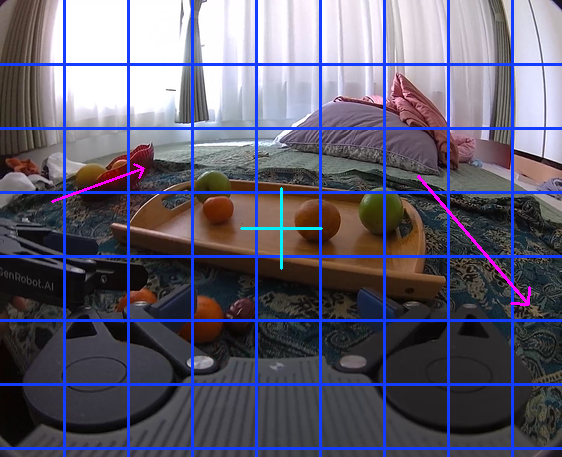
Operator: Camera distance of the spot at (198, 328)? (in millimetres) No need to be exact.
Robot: 156 mm
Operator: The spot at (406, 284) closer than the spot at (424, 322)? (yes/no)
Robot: no
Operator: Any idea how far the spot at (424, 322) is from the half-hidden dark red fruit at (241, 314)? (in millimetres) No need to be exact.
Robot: 130 mm
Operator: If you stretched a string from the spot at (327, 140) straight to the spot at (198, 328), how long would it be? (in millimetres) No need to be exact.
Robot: 976 mm
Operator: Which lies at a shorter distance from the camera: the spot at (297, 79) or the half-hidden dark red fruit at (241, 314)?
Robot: the half-hidden dark red fruit at (241, 314)
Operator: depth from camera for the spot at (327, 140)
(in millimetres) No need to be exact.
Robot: 1008 mm
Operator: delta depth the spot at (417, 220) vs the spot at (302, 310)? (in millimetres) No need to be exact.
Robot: 73 mm
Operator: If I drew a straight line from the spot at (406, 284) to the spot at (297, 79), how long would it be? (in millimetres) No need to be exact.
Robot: 1700 mm
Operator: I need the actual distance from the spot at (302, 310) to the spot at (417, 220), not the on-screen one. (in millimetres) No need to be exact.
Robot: 175 mm
